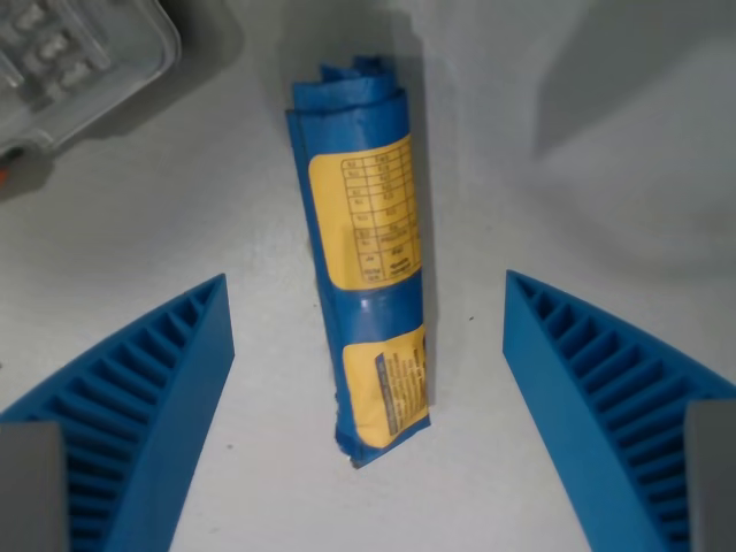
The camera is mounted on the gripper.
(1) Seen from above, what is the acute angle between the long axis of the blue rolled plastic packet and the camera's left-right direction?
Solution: 84°
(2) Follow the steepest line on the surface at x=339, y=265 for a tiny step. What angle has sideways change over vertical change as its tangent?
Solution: 64°
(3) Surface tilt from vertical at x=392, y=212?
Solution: 68°
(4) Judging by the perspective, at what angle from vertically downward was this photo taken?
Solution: 25°
